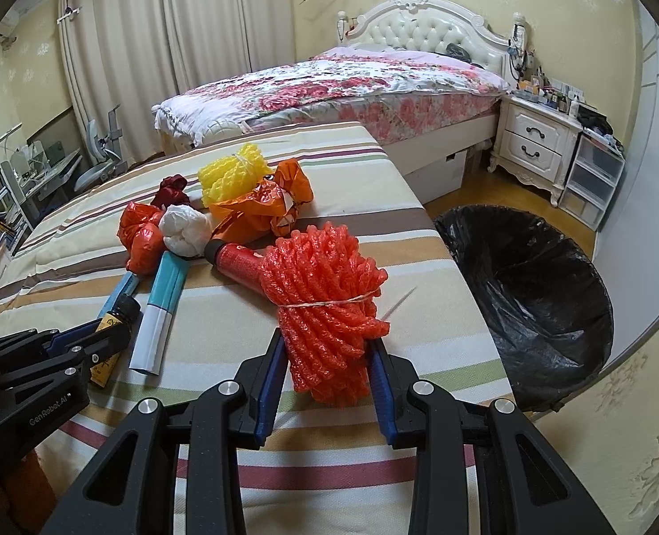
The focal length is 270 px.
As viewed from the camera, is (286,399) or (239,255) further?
(239,255)

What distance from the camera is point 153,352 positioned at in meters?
0.137

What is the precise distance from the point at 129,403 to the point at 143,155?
3.013m

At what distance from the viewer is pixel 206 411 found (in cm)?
6.3

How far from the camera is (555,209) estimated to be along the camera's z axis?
1236mm

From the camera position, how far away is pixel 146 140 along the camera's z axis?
210.7 centimetres

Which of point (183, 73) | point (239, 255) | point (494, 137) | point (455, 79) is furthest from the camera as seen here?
point (183, 73)

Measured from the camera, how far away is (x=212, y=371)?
5.40 inches

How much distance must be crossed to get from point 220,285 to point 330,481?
0.466 ft

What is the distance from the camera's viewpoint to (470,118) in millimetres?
1116

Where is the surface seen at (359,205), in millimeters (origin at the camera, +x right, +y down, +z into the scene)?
(25, -53, 227)

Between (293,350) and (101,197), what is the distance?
1.582ft

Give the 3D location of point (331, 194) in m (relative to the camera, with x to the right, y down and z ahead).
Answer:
(0.002, -0.066, 0.243)

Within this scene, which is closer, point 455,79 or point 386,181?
point 386,181

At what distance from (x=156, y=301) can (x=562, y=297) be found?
1.551 feet

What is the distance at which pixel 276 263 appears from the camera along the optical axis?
11.7cm

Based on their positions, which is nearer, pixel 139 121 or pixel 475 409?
pixel 475 409

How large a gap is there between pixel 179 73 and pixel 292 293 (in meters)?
2.955

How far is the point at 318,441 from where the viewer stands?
10.9 centimetres

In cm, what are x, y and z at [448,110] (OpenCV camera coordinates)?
(52.2, -68.5, 97.4)

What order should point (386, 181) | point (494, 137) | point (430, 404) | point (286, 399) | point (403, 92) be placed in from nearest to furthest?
1. point (430, 404)
2. point (286, 399)
3. point (386, 181)
4. point (403, 92)
5. point (494, 137)

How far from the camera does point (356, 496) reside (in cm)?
8.8

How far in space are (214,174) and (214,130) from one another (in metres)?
0.365
